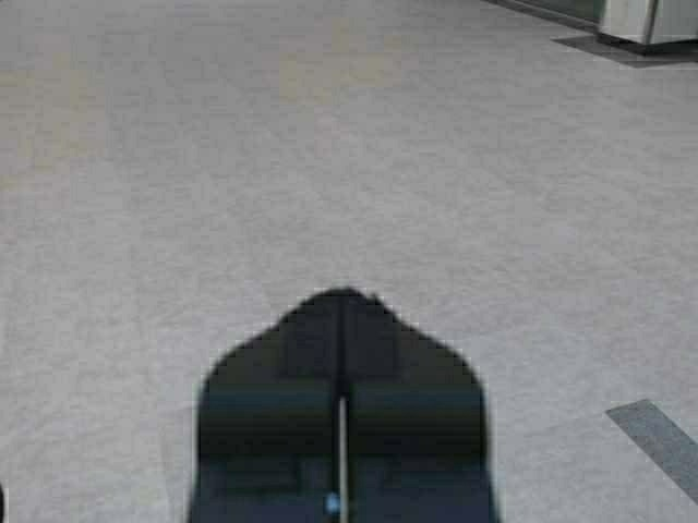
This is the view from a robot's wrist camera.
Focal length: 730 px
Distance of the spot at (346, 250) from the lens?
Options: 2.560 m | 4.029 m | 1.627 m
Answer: 2.560 m
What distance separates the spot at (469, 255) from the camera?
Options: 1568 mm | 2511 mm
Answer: 2511 mm
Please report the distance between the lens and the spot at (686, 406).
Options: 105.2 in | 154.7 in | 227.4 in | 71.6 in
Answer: 71.6 in
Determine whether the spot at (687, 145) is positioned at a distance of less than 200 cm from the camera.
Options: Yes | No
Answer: No
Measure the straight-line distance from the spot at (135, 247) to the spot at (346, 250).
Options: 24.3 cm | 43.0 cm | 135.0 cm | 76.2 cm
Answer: 76.2 cm
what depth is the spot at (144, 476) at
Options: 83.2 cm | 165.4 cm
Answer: 165.4 cm
